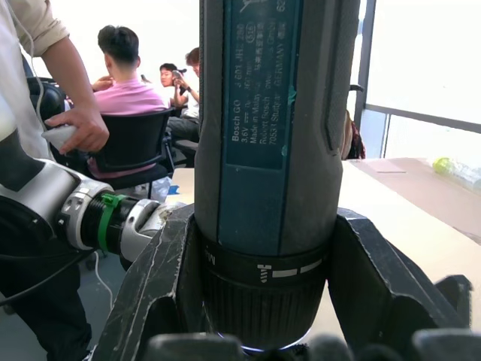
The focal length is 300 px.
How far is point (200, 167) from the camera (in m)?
0.07
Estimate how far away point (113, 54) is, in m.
1.30
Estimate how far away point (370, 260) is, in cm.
6.3
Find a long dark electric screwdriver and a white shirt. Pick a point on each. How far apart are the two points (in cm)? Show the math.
Long dark electric screwdriver: at (276, 56), depth ≈ 5.8 cm
White shirt: at (46, 30), depth ≈ 63.4 cm
Difference across the image ≈ 52.0 cm
Depth difference = 63.4 - 5.8 = 57.6 cm
Distance = √(difference across the image² + depth difference²) = √(52.0² + 57.6²) = 77.6 cm
